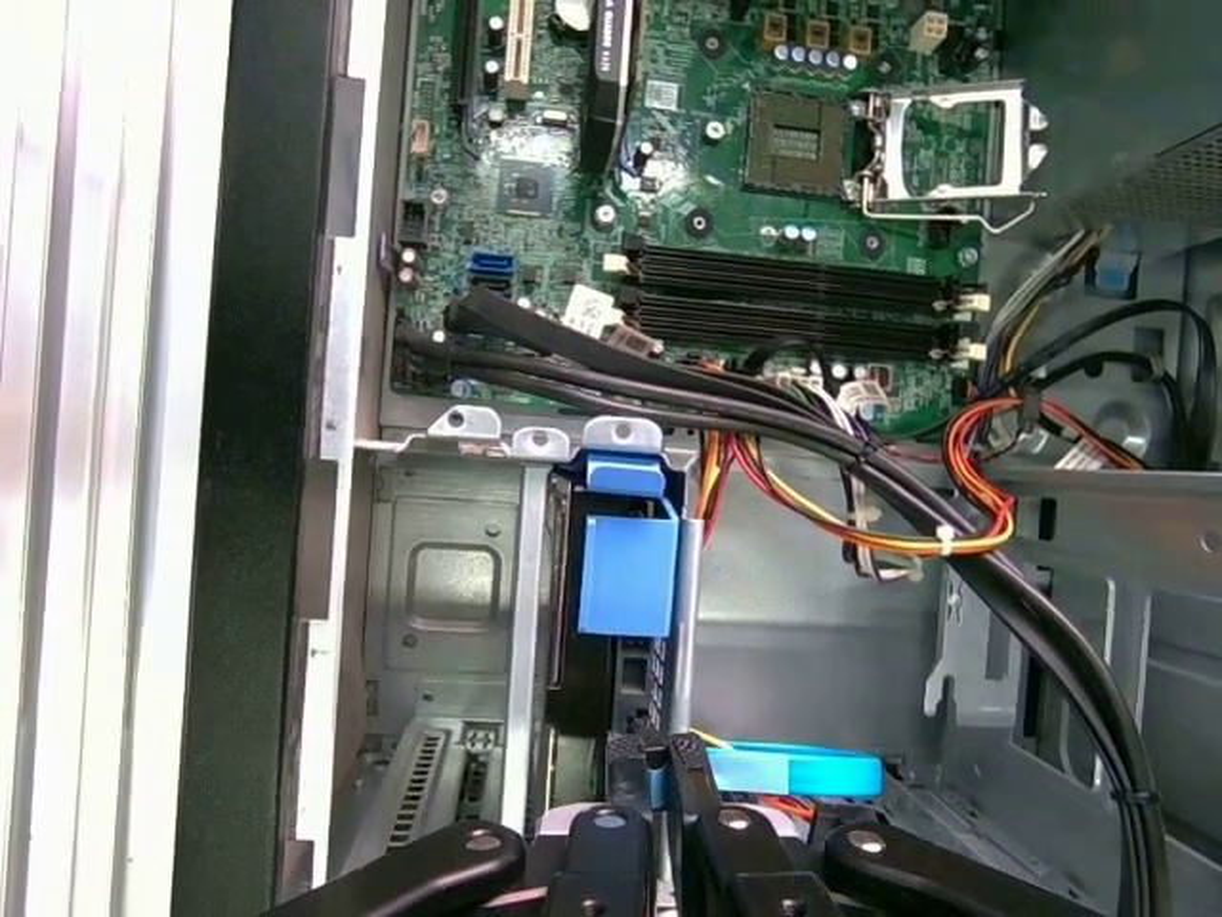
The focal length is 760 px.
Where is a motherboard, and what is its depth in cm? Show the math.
Location: (634, 167)
Opposite edges: (401, 172), (918, 214)
Apparent size = √((918 − 401)² + (214 − 172)²) = 519 px
Real size ≈ 21.4 cm
Distance from the camera = focal length × real size / apparent size = 760 × 21.4 / 519 = 31.3 cm
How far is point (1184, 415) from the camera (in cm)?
33.6
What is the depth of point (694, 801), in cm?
12.4
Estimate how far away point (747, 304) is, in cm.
30.6
